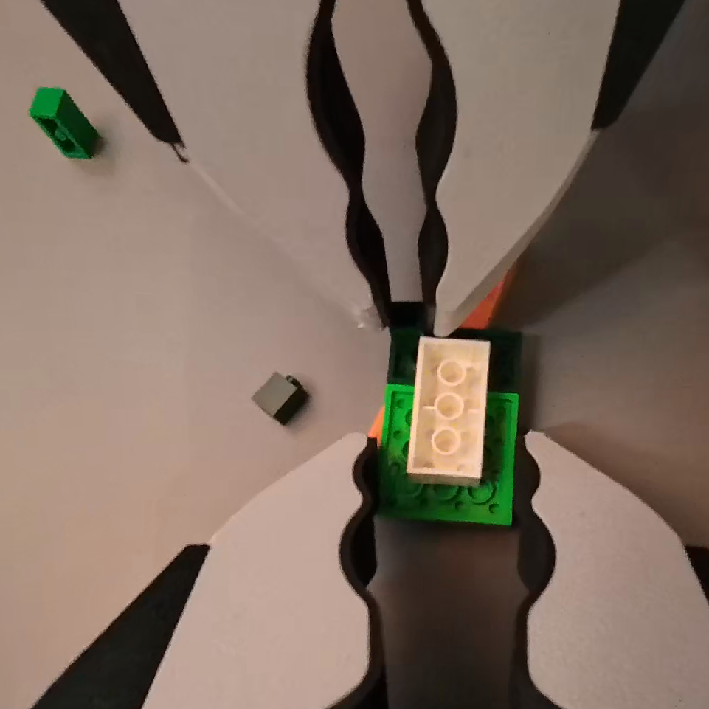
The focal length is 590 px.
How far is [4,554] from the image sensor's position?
16.2 centimetres

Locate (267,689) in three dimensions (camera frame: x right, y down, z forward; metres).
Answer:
(-0.010, 0.040, 0.066)

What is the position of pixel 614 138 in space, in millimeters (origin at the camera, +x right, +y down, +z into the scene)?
(78, -61, 182)

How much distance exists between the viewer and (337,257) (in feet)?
0.38

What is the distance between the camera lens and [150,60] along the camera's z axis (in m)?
0.10

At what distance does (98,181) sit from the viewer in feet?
0.69

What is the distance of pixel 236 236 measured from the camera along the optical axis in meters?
0.19

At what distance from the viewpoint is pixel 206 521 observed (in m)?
0.15

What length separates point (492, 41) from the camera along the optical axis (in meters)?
0.09

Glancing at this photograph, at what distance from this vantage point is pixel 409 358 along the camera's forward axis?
147mm

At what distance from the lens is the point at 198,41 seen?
0.306 feet

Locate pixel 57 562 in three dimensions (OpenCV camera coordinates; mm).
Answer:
(-75, 55, 158)
